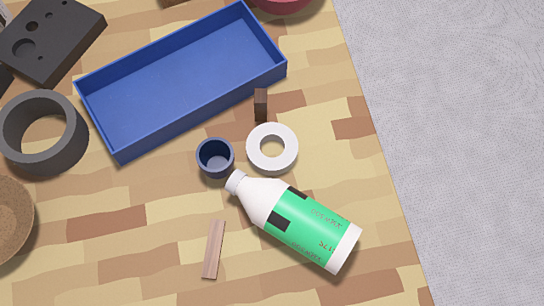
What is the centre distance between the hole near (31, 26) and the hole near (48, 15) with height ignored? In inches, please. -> 1
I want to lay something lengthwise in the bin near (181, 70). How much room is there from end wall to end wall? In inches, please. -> 10
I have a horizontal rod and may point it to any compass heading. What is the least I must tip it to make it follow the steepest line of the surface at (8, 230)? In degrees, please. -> 1
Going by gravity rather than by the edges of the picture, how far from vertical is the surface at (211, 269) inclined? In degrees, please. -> 90
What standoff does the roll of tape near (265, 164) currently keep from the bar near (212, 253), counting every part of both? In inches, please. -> 3
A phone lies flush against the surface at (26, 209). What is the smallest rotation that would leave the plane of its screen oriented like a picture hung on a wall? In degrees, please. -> 50
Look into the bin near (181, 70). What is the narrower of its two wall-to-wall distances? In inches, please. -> 4
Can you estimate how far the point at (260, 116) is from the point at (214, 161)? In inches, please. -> 3
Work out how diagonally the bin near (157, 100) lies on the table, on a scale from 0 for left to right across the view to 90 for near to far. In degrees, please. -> 32
